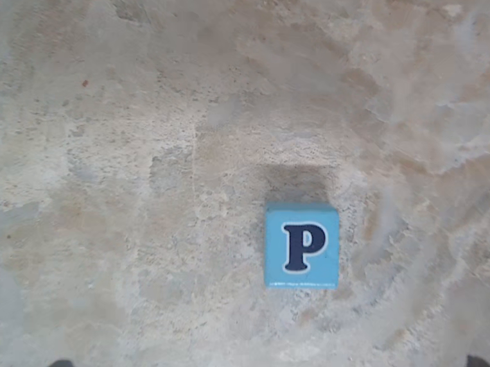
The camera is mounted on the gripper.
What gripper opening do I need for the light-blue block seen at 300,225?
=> roughly 2.7cm
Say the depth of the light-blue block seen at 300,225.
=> roughly 16.1cm
